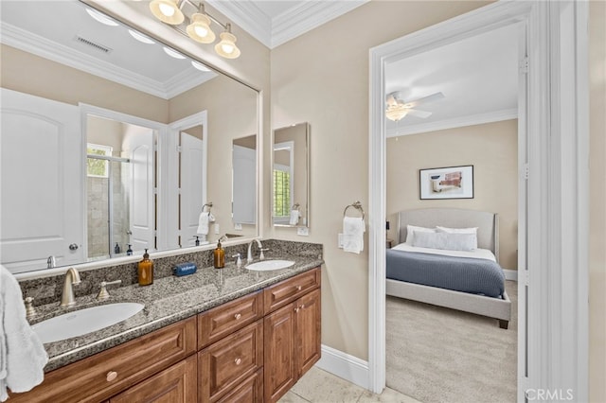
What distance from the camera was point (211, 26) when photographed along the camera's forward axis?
191cm

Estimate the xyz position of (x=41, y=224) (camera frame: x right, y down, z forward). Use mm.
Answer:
(-1234, 109, 1208)

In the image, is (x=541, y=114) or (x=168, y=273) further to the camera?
(x=168, y=273)

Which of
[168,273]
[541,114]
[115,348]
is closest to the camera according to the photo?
[115,348]

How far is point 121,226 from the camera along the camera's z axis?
146 centimetres

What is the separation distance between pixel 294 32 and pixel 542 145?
201 cm

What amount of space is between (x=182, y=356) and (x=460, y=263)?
3006 mm

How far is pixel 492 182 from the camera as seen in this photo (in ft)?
14.5

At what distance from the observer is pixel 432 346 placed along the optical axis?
7.80ft

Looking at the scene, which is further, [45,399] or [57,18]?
[57,18]

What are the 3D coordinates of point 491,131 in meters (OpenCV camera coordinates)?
(3.25, -1.21, 4.41)

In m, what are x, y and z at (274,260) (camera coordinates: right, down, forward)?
(-0.24, 0.50, 2.15)

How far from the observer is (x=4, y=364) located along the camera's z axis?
67 cm

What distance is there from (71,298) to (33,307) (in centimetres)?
13

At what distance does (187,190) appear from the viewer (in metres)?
1.83

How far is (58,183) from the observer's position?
1255 mm

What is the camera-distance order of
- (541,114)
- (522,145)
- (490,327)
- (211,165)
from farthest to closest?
(490,327) → (211,165) → (522,145) → (541,114)

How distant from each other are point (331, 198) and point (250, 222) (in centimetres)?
77

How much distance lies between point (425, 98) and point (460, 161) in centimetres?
223

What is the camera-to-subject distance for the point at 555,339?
35.3 inches

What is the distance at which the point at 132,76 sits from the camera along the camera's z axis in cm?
151

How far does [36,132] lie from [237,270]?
128 cm

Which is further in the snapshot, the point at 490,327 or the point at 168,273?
the point at 490,327
